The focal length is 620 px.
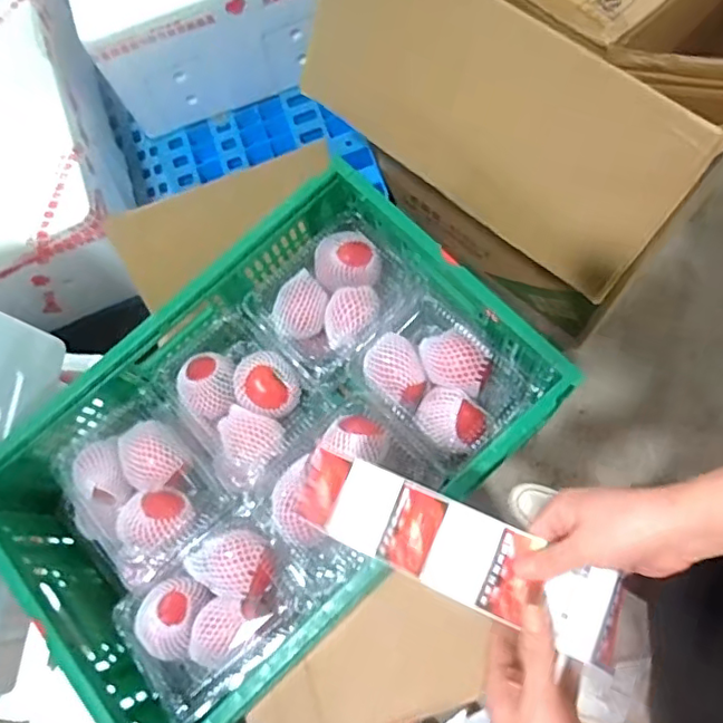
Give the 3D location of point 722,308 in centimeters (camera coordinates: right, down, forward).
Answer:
(76.6, -11.3, 132.5)

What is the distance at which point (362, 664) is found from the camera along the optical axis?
83.5 centimetres

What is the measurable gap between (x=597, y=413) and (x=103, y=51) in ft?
3.842

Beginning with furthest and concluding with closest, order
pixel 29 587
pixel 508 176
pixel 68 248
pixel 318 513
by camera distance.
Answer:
pixel 68 248, pixel 508 176, pixel 29 587, pixel 318 513

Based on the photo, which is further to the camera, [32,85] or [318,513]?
[32,85]

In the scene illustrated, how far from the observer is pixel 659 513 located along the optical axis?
1.276 ft

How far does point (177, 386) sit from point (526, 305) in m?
0.799

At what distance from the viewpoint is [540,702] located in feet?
1.232

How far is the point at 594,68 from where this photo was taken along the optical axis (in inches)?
25.88

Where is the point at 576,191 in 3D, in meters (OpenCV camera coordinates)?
(0.253, -0.201, 0.736)

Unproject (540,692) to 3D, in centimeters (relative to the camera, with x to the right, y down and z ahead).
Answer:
(10.9, 20.1, 37.8)

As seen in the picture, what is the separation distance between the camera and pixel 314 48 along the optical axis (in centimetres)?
89.8

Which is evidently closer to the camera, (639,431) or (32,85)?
(32,85)

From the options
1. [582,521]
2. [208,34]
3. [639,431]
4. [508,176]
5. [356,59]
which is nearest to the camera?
[582,521]

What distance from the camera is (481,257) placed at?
50.72 inches

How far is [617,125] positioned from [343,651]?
730 mm

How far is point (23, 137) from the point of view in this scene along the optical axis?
103.8 centimetres

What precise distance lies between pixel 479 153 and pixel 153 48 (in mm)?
729

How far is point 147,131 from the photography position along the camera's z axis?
1356 millimetres

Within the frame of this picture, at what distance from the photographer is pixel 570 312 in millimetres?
1227

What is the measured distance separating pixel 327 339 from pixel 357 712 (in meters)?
0.484

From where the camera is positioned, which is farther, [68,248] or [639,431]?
[639,431]

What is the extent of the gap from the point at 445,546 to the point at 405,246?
41.6 cm
